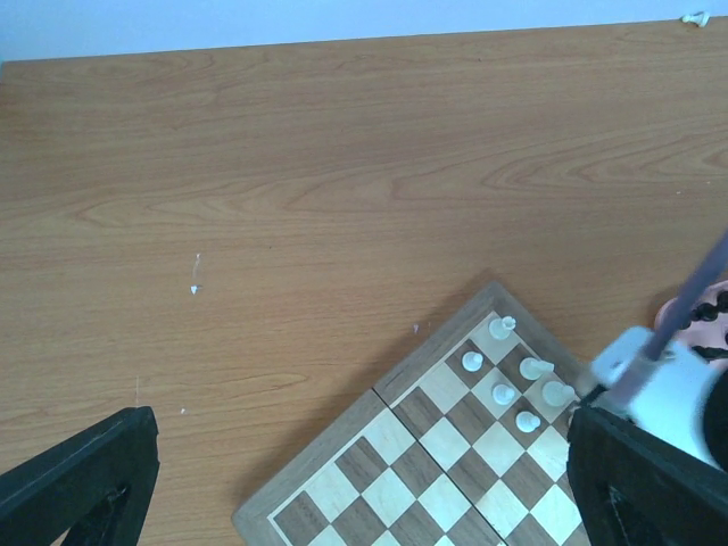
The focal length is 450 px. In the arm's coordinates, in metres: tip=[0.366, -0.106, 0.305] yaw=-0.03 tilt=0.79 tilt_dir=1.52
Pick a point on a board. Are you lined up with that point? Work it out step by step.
Board: pixel (428, 463)
Going straight down, the gripper lands at: (356, 437)
Error right in the picture ≈ 0.056 m
Error up in the picture ≈ -0.018 m
Picture right, in the arm's axes = (cos(yaw), sin(yaw)) = (cos(-0.03), sin(-0.03)) = (1.000, -0.030)
Picture up, in the arm's axes = (-sin(yaw), cos(yaw)) = (0.030, 1.000)
Move = error right × picture right + error up × picture up = 0.056 × (1.000, -0.030) + (-0.018) × (0.030, 1.000) = (0.055, -0.020) m
New position = tip + move = (0.366, -0.106) + (0.055, -0.020) = (0.421, -0.126) m
Length of the move = √(0.055² + (-0.020)²) = 0.059 m
Lined up (within 0.02 m)? 0.059 ≥ 0.02, so no
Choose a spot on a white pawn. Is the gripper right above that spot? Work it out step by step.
White pawn: pixel (502, 327)
Going straight down, the gripper lands at: (356, 437)
Error right in the picture ≈ 0.119 m
Error up in the picture ≈ 0.087 m
Picture right, in the arm's axes = (cos(yaw), sin(yaw)) = (cos(-0.03), sin(-0.03)) = (1.000, -0.030)
Picture up, in the arm's axes = (-sin(yaw), cos(yaw)) = (0.030, 1.000)
Move = error right × picture right + error up × picture up = 0.119 × (1.000, -0.030) + 0.087 × (0.030, 1.000) = (0.122, 0.083) m
New position = tip + move = (0.366, -0.106) + (0.122, 0.083) = (0.488, -0.023) m
Length of the move = √(0.122² + 0.083²) = 0.148 m
Lined up (within 0.02 m)? 0.148 ≥ 0.02, so no
